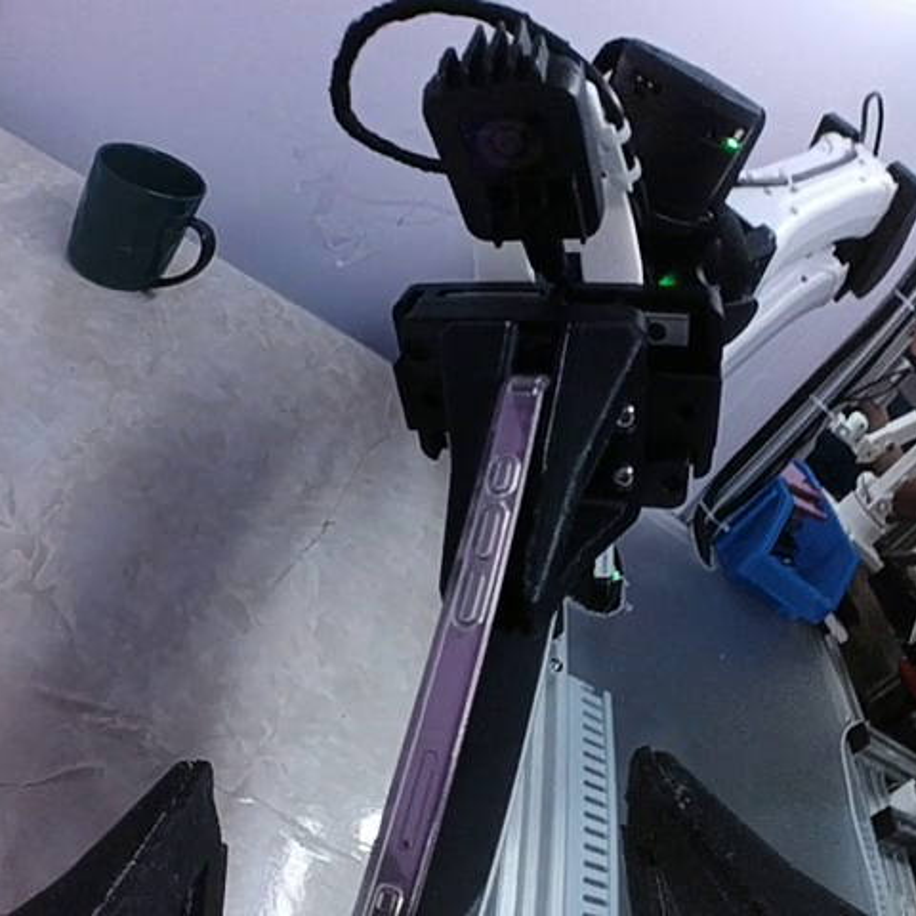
From the fingertips, the distance to the dark mug comes to 43 centimetres.
